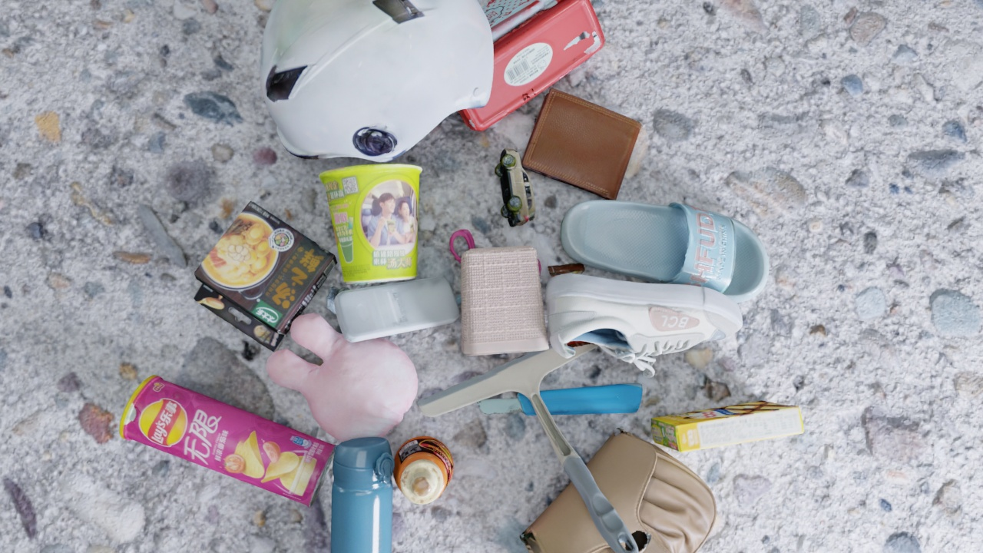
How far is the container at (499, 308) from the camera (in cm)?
76.9
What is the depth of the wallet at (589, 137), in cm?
83.6
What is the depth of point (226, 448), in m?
0.712
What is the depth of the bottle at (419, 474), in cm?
72.0
